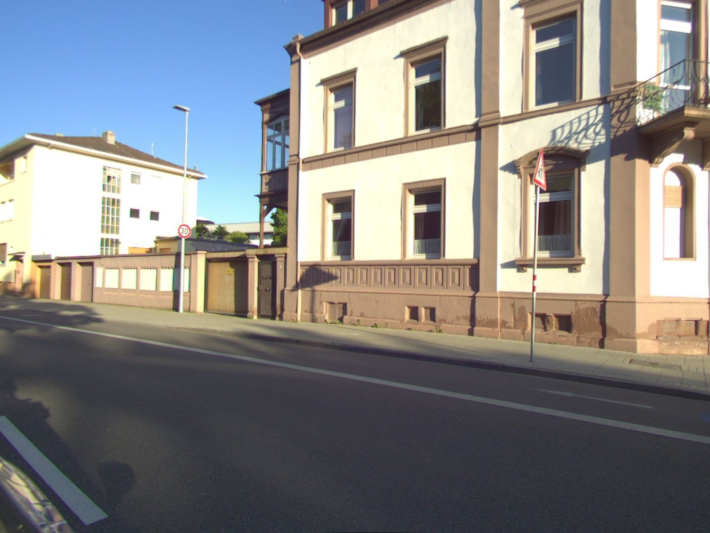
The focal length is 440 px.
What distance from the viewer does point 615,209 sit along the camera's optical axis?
9.39 m

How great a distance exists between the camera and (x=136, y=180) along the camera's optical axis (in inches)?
1467

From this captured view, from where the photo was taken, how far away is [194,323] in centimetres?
1585

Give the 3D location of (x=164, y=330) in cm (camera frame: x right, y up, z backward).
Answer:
(-599, -195, -1425)

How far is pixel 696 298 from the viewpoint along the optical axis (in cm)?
926

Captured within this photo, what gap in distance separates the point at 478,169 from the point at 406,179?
7.11ft

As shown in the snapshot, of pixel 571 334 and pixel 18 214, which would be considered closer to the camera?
pixel 571 334

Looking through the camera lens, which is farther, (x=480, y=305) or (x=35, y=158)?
(x=35, y=158)

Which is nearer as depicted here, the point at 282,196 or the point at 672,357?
the point at 672,357

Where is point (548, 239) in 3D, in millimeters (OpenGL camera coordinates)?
(4688, 646, -10529)

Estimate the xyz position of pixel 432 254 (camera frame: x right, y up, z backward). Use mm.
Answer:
(2199, 326, -12404)

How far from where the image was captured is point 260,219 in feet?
57.0

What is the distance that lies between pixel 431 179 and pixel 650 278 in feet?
19.0

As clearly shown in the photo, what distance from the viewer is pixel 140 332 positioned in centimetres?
1304

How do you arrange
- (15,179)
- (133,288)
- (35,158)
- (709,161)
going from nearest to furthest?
(709,161)
(133,288)
(35,158)
(15,179)

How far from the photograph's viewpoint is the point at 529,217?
10.6 metres

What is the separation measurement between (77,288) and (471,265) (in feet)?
81.8

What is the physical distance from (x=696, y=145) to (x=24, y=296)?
37.4 metres

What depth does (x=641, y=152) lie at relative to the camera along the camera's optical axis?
9.22 meters

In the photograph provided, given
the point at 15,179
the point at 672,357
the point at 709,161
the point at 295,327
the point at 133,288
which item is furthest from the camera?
the point at 15,179

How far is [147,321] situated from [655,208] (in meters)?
16.2

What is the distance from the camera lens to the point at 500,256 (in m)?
11.0

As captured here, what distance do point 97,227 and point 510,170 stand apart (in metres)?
32.8
